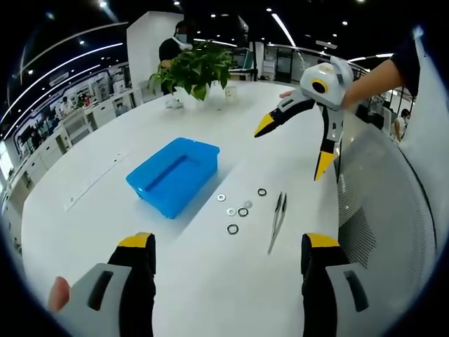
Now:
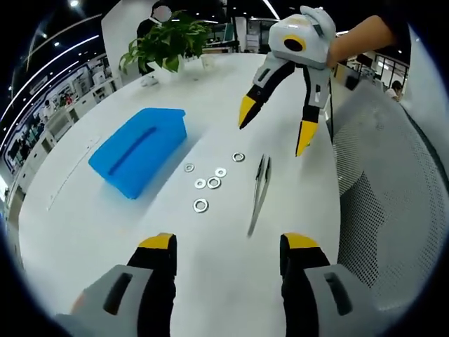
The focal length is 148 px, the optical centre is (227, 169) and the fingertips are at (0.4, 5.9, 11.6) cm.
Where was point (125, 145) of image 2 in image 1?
[160, 169]
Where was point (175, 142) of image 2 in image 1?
[208, 174]
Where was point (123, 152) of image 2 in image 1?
[158, 174]
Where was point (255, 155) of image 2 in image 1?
[274, 191]
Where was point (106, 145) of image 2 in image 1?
[143, 166]
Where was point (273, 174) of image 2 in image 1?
[288, 207]
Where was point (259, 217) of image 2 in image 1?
[276, 240]
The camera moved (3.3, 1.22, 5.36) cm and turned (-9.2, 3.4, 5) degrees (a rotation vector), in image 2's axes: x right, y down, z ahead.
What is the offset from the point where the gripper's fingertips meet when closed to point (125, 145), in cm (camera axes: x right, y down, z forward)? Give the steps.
Same point in image 1: (160, 169)
Lens distortion: too large to triangulate
Depth: about 24.5 cm
Right of the camera: about -20.4 cm
Down from the camera: about -4.8 cm
From the fingertips = (right, down, depth) - fingertips = (-20.4, -4.8, 24.5) - (0.4, 5.9, 11.6) = (-20.8, -10.7, 12.9) cm
Between the fingers? no
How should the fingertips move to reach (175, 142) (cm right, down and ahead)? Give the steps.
Same point in image 1: (208, 174)
Lens distortion: too large to triangulate
Depth: about 24.0 cm
Right of the camera: about -9.0 cm
Down from the camera: about -4.7 cm
From the fingertips = (right, down, depth) - fingertips = (-9.0, -4.7, 24.0) - (0.4, 5.9, 11.6) = (-9.4, -10.6, 12.4) cm
Between the fingers? no
